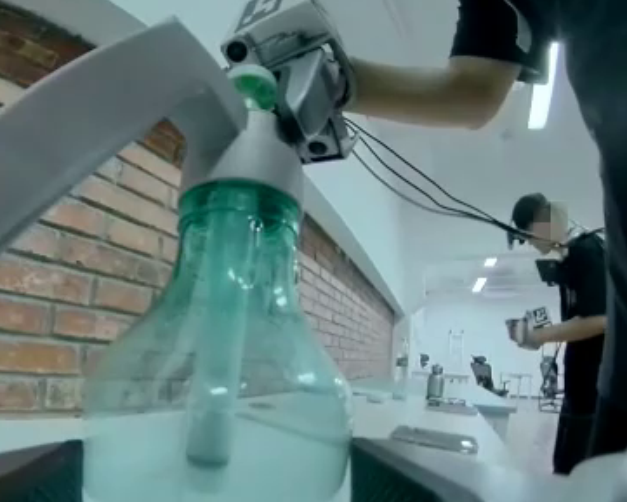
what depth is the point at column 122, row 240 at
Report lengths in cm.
38.6 cm.
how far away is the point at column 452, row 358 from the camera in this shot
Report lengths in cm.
342.5 cm.
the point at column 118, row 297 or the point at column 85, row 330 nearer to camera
The point at column 85, row 330.
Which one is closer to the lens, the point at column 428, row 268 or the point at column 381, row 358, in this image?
The point at column 381, row 358.
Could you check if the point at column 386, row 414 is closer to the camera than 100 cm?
Yes.
